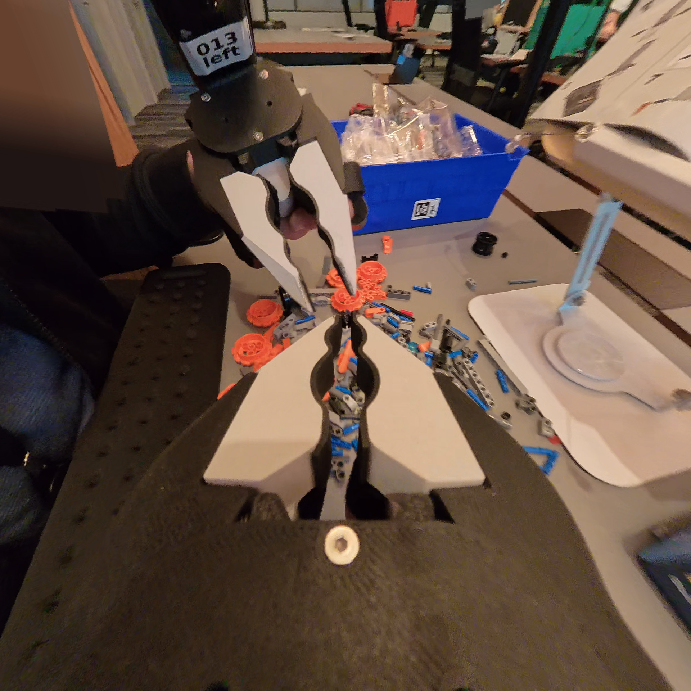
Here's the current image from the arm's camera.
I want to know how far the spot at pixel 524,62 is from the camera. Use cm.
195.7 cm, roughly.

Checking: how far is the spot at pixel 327,419 from my camera right now in cm?
About 7.9 cm.

Let me know the depth of the spot at pixel 680,17. Use cm.
That's 20.7 cm.

does the spot at pixel 632,79 sit closer to the lens than the spot at pixel 161,182 does
(Y/N)
Y.

depth from camera for the spot at pixel 254,319
Use cm.
Maybe 32.1 cm.

